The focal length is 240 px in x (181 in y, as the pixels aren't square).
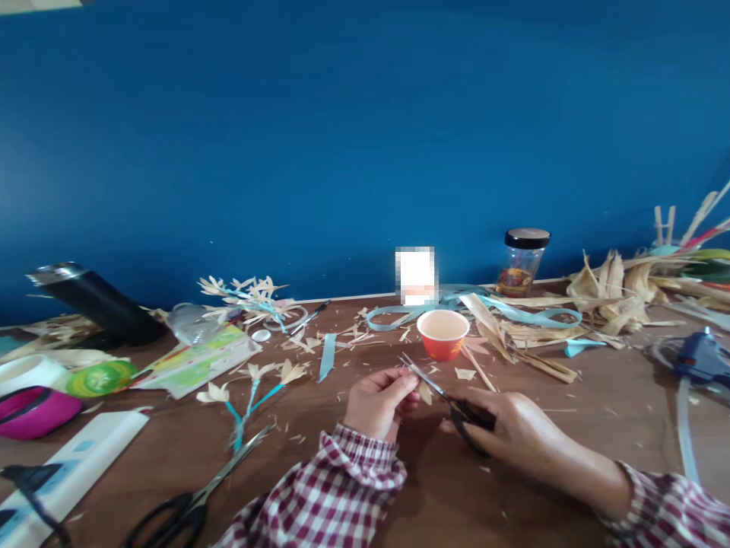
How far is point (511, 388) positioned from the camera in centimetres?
30.2

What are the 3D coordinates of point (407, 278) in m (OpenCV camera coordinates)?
(0.087, 0.011, 0.477)

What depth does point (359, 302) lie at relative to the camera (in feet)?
1.774

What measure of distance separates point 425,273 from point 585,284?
1.110 ft

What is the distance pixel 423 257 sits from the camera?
18.69 inches

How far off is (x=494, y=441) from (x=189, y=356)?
0.495 meters

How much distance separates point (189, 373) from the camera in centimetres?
41.8

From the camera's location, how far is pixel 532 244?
0.379 metres

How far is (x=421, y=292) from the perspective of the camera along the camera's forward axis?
473 mm

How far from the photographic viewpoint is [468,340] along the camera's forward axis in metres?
0.384

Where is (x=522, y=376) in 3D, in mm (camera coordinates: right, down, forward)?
(224, 195, 313)

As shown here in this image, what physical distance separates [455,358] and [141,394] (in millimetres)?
493

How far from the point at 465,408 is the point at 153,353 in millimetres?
586

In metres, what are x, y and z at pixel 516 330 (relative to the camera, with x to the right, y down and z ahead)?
(0.265, 0.133, 0.388)

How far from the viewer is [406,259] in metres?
0.477

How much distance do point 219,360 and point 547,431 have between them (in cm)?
47.2

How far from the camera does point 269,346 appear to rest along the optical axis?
45.8cm

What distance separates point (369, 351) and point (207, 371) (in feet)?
0.861
